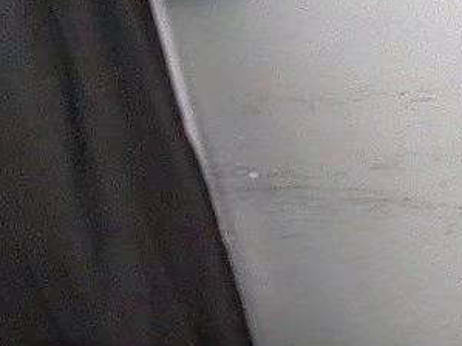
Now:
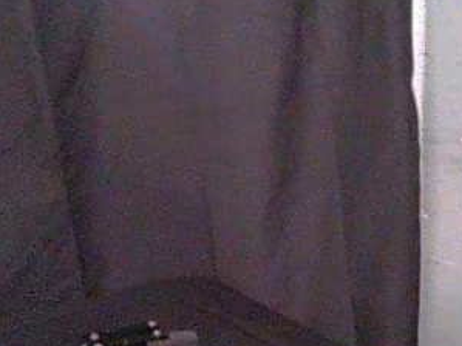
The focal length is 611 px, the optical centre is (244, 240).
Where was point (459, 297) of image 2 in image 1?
[274, 299]
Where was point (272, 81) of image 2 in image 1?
[62, 157]
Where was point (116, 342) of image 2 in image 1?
out of view
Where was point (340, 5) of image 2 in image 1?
[105, 79]
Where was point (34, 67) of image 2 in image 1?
out of view
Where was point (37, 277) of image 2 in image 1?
out of view
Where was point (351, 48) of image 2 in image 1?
[125, 113]
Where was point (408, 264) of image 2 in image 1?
[226, 283]
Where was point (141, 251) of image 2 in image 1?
out of view
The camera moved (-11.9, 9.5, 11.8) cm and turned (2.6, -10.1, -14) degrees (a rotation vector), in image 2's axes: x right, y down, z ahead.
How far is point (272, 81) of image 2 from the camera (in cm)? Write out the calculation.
In image 1: (62, 157)
Lens distortion: small
Without the rotation = (62, 157) rotated by (-2.6, 10.1, 14) degrees = (195, 160)
Disparity in y = 160 - 81 = 79 px
Pixels from centre = 160 - 240 = -80 px
Depth = (focal length · move down - pixels from centre · move ahead) / disparity = (611 · 9.5 - (-80) · 11.8) / 79 = (5804.5 - (-944)) / 79 = 6748.5 / 79 = 85.4 cm
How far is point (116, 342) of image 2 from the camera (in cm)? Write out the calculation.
In image 1: out of view, so can't triangulate
Depth by eye ≈ 40.9 cm
